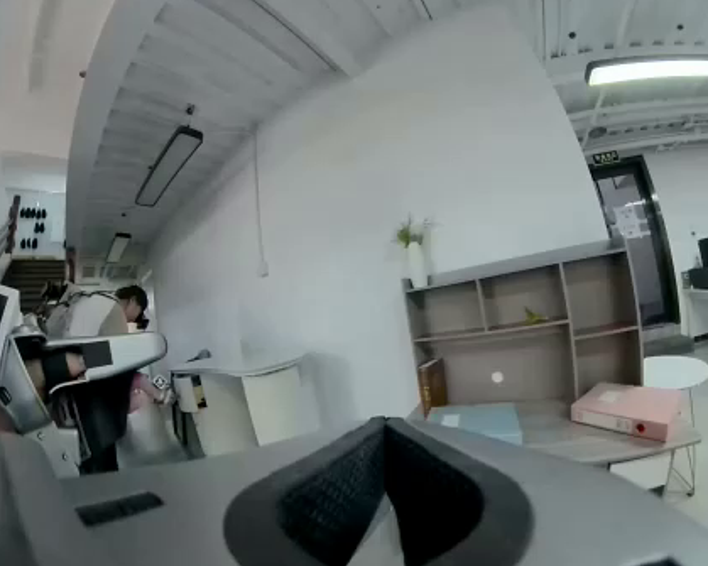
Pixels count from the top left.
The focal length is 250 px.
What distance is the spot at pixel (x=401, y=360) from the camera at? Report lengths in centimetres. It's 120.7 centimetres away.
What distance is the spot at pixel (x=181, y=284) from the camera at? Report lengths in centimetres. It's 283.6 centimetres away.
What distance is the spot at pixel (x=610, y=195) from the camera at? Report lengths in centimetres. It's 232.2 centimetres away.
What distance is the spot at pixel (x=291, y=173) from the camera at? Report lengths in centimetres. It's 169.6 centimetres away.
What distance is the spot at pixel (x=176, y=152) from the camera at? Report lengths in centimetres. It's 158.9 centimetres away.
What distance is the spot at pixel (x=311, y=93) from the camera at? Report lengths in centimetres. It's 163.3 centimetres away.
